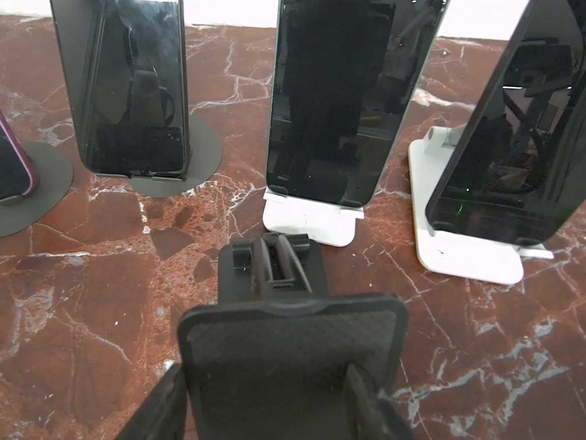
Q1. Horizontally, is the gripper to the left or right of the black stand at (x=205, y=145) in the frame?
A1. right

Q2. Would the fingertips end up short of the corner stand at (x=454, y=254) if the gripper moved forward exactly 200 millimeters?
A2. no

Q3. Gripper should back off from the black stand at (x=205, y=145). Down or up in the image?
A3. down

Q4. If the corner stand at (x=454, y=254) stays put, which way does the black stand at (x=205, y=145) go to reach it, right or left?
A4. right

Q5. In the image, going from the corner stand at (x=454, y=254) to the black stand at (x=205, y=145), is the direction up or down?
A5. up

